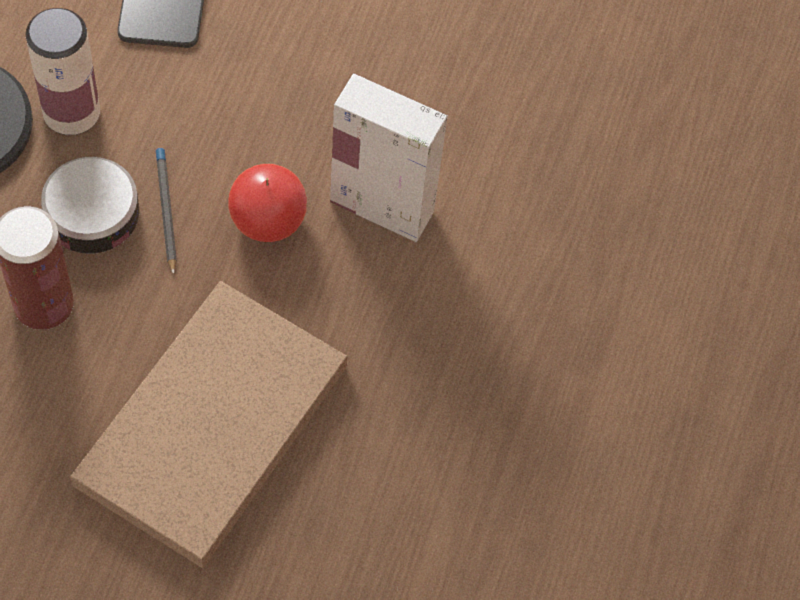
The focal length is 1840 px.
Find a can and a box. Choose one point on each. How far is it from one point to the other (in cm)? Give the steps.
Can: at (91, 204), depth ≈ 163.9 cm
Box: at (209, 423), depth ≈ 156.2 cm
Offset across the image ≈ 22.0 cm
Depth offset = 163.9 - 156.2 = 7.7 cm
Straight-line distance = √(offset across the image² + depth offset²) = √(22.0² + 7.7²) = 23.3 cm
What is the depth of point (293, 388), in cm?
158.1
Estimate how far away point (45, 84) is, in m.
1.636
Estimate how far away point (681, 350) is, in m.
1.644
